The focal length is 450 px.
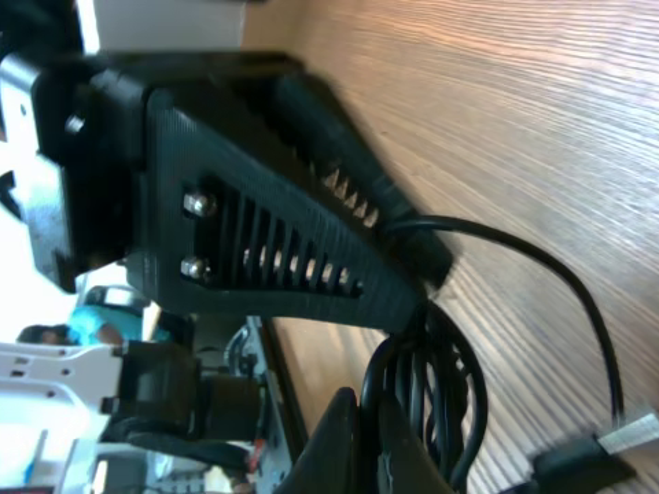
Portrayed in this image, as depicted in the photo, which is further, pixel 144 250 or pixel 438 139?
pixel 438 139

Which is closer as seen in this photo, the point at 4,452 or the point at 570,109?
the point at 570,109

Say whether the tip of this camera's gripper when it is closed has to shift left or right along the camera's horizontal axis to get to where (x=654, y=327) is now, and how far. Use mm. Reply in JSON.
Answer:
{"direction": "right", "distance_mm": 129}

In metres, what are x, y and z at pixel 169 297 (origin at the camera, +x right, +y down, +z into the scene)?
(-0.046, 0.015, 0.134)

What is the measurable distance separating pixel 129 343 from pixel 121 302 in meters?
2.094

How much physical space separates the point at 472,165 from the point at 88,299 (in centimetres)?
243.4

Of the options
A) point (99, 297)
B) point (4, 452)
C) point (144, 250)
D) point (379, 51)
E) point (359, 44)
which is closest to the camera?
point (144, 250)

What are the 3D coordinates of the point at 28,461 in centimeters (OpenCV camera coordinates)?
(-185.0, 132.6, 289.4)

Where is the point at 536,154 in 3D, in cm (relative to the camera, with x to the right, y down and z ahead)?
(12.2, -5.5, 25.2)

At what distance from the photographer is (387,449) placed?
65mm

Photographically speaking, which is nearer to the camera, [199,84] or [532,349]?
[199,84]

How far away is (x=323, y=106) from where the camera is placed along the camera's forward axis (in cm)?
13.6

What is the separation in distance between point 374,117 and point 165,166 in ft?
1.186

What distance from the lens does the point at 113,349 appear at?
1.295 ft

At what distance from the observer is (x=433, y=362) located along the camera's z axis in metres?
0.111

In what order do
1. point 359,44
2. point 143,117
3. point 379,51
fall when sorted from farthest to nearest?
point 359,44
point 379,51
point 143,117

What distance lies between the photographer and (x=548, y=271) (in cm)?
22.7

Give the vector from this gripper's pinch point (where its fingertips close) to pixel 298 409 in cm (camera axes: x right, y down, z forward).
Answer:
(-3.7, 12.4, 34.4)

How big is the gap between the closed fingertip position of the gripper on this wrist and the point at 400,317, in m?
0.024

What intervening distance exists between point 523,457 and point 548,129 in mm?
180

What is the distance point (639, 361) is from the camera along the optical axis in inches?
6.99

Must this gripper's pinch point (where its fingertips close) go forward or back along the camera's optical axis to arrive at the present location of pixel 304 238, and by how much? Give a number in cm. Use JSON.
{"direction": "forward", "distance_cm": 1.9}

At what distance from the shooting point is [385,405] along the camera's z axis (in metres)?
0.081

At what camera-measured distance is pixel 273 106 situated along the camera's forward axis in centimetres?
14.2

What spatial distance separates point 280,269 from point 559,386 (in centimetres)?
16.3

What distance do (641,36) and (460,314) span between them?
0.590 ft

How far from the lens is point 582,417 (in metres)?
0.193
